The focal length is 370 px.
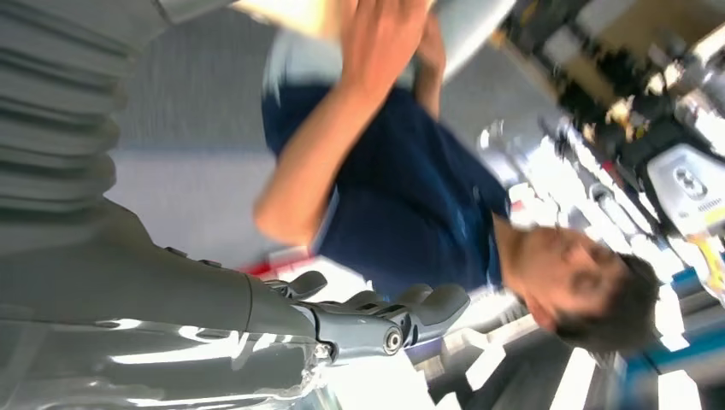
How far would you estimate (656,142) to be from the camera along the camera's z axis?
159.7 centimetres

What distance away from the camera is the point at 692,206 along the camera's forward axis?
57.80 inches

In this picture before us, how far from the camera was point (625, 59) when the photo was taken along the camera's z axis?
5.745ft

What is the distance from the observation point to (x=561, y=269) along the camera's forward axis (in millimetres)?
599

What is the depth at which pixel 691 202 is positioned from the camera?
4.834 feet

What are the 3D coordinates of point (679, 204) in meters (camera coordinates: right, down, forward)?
(1.306, -0.022, 1.496)

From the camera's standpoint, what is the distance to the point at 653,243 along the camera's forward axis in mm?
1627

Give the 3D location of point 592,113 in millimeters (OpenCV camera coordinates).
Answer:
(1152, -484, 1823)

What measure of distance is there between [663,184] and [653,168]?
0.256 feet

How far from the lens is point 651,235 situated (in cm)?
163.4

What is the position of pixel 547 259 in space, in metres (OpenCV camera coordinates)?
(0.312, 0.083, 0.614)

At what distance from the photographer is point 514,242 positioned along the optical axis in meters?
0.66

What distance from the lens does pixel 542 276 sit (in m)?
0.62
